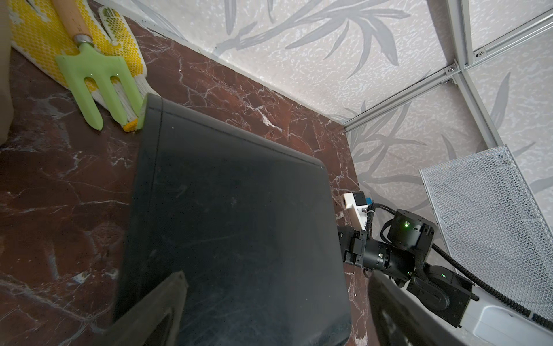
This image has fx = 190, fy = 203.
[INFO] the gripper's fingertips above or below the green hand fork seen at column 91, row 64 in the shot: Below
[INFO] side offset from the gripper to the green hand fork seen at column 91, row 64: Left by 9.3 inches
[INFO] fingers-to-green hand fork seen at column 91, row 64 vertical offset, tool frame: Up by 3.6 inches
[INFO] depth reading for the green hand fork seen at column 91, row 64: 9.8 inches
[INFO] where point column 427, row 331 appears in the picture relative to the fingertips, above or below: Below
